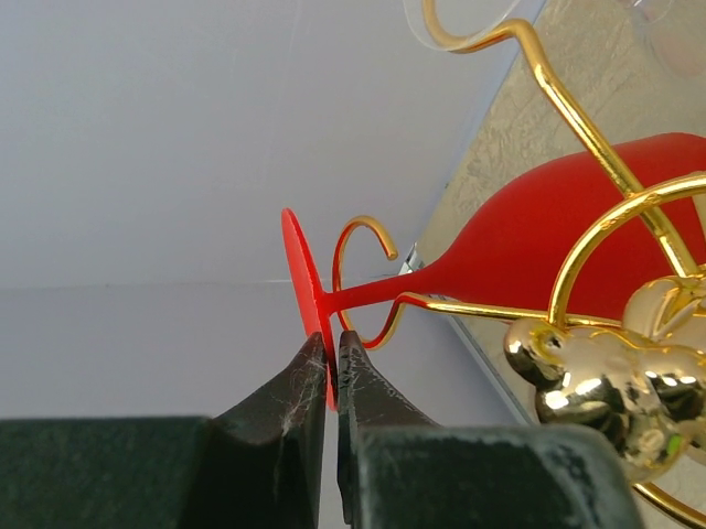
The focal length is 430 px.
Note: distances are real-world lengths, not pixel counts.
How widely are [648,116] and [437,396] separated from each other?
35.4 centimetres

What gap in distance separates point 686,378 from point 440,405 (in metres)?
0.466

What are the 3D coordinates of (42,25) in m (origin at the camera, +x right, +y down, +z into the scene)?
(-0.230, -0.177, 0.310)

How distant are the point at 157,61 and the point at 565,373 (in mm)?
393

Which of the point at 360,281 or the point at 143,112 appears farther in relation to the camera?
the point at 360,281

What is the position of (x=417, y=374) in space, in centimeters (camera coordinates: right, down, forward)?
(7.3, 13.1, 53.2)

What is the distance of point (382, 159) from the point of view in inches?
20.01

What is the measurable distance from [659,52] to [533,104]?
0.386 feet

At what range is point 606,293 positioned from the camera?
13.0cm

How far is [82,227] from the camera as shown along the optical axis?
41.8cm

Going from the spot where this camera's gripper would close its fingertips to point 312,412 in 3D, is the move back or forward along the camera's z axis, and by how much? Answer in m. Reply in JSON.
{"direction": "back", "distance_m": 0.066}

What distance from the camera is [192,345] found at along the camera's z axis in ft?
1.496

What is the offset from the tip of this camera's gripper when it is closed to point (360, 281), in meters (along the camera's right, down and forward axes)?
(0.011, -0.005, 0.499)

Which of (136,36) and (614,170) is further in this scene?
(136,36)

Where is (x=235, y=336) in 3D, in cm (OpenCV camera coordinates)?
(-13.9, 7.7, 48.4)

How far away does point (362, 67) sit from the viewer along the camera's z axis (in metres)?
0.423

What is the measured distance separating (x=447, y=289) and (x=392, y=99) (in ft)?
1.204

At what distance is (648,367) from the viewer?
2.72 inches

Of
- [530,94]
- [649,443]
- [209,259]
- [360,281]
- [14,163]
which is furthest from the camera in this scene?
[360,281]

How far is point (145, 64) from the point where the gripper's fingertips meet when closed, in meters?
0.326

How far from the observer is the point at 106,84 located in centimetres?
34.8

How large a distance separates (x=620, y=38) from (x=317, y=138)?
291mm

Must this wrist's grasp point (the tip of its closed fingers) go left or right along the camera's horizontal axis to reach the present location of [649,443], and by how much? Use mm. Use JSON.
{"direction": "right", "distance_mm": 54}

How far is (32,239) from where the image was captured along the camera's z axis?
1.330 ft

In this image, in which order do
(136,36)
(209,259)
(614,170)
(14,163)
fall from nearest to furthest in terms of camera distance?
(614,170)
(136,36)
(14,163)
(209,259)

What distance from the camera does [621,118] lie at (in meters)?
0.366

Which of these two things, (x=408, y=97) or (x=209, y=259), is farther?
(x=209, y=259)
